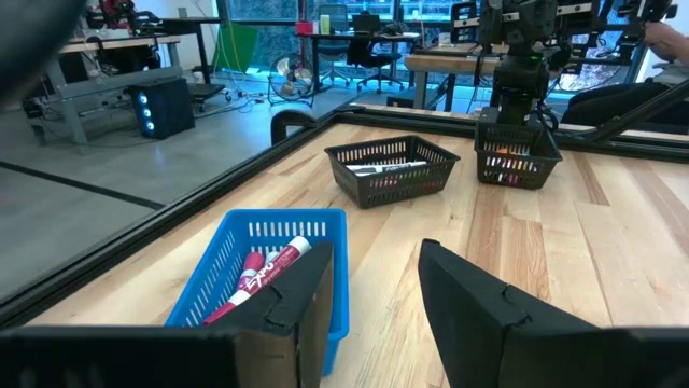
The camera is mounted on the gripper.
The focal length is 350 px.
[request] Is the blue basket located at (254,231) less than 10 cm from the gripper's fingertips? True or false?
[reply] false
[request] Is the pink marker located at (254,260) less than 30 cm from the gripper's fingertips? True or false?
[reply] true
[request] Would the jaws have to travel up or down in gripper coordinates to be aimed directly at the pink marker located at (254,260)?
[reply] down
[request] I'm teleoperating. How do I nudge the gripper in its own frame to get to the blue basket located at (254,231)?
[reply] 9.9 cm to the left, 8.8 cm down, 20.5 cm forward
